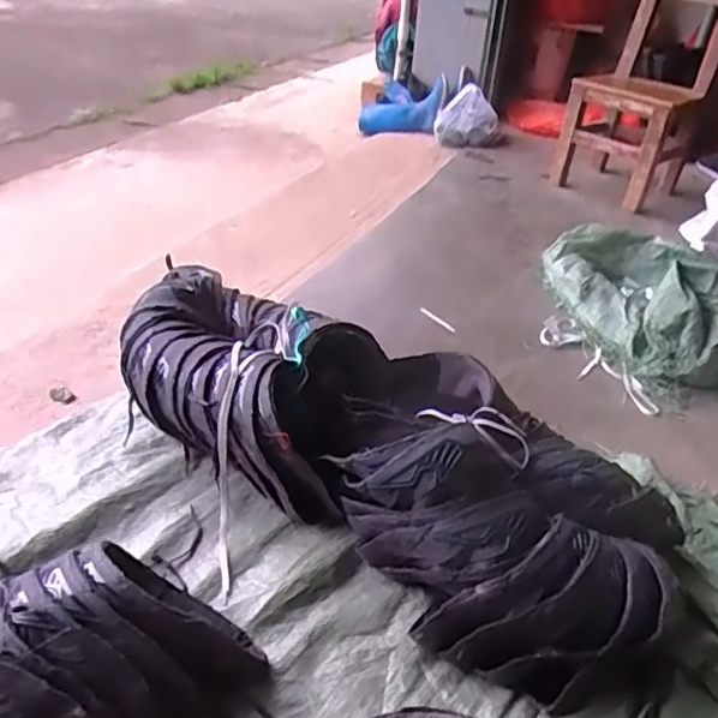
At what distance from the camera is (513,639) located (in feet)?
2.419

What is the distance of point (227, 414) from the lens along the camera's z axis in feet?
2.915

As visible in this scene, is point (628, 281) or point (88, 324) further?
point (628, 281)

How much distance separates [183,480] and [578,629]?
0.578m

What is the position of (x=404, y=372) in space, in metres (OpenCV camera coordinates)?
(0.068, 0.021, 1.019)

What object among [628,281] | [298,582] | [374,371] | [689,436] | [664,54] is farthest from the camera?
[664,54]

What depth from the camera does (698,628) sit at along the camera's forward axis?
2.757 feet

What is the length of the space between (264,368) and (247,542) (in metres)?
0.242

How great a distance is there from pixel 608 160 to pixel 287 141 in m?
1.135

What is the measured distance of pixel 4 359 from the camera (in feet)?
3.985

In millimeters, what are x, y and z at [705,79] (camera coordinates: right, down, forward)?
(1049, -846, 2044)

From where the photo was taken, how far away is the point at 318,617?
0.840 m

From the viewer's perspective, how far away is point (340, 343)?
1.033m

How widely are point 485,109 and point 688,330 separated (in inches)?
60.82

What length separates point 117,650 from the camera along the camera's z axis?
663mm

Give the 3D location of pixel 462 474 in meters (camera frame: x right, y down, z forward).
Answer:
(0.119, 0.133, 0.775)

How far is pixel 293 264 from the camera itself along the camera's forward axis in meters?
1.626

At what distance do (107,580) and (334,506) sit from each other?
329 mm

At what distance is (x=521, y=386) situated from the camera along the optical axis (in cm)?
132.2

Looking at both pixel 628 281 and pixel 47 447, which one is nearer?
pixel 47 447

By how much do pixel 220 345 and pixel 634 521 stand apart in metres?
0.604

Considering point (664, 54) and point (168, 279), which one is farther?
point (664, 54)

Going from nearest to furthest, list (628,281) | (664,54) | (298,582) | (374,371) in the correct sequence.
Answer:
(298,582), (374,371), (628,281), (664,54)
